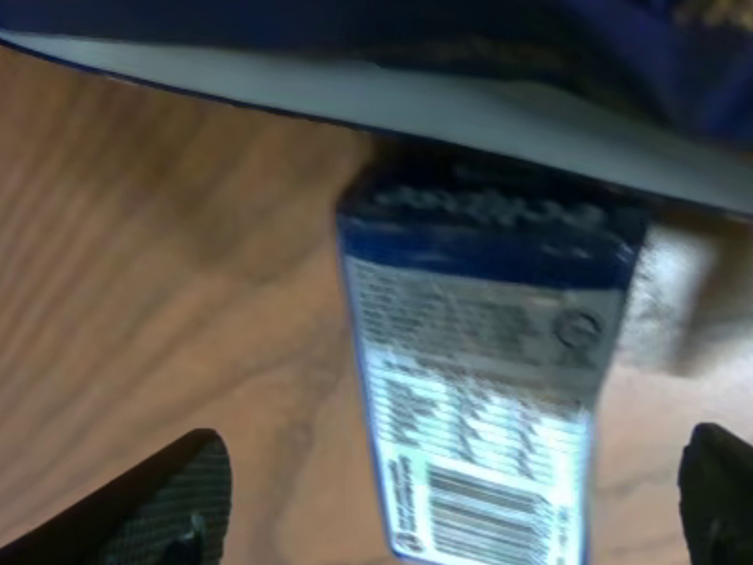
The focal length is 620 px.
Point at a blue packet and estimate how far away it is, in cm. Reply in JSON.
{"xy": [488, 249], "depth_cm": 7.2}
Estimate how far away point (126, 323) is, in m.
0.132
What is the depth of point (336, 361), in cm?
12.3
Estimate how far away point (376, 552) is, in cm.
16.0
